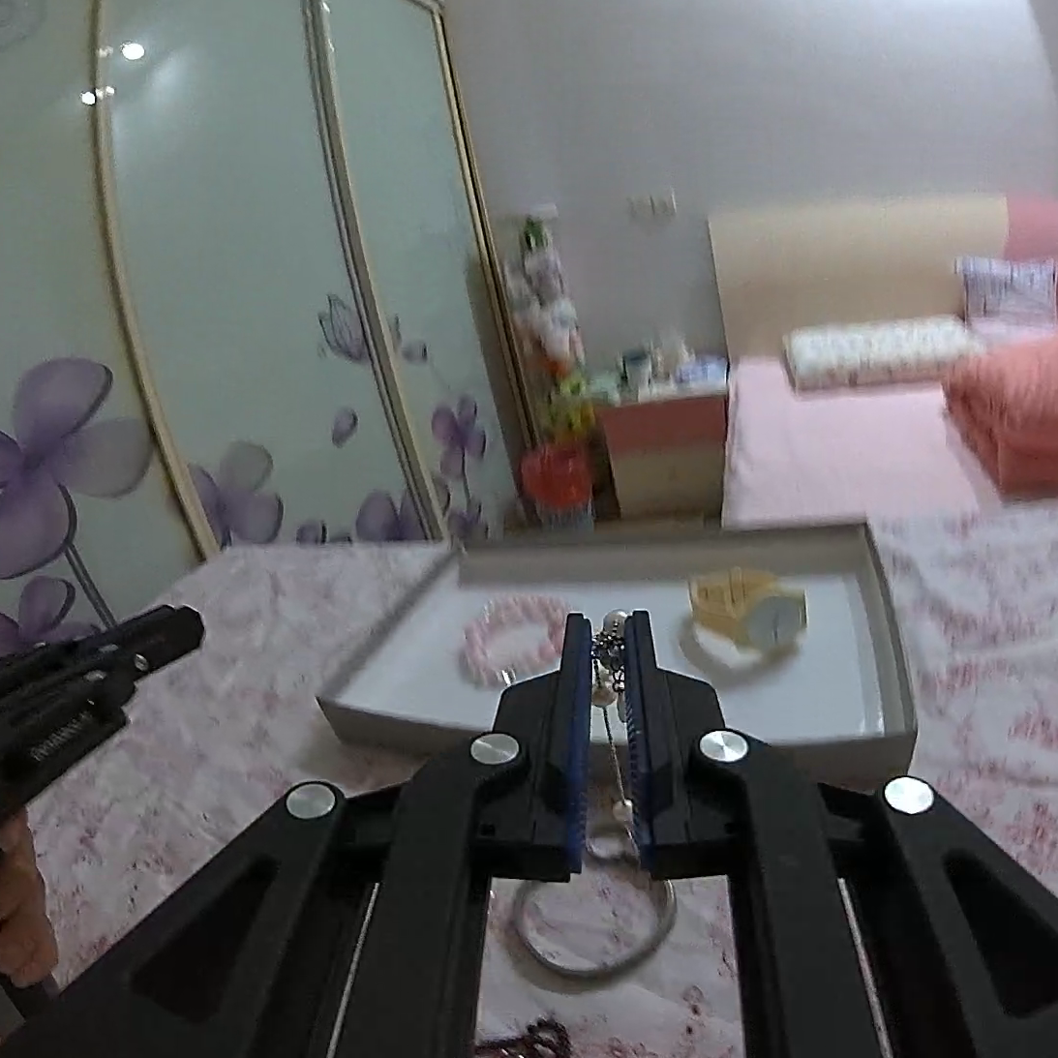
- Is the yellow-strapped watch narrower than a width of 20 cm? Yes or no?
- Yes
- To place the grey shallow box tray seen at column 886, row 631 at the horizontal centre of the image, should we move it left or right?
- Left
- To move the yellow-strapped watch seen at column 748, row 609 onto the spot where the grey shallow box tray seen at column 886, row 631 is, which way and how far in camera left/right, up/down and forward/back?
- 7.9 cm right / 1.3 cm down / 1.9 cm back
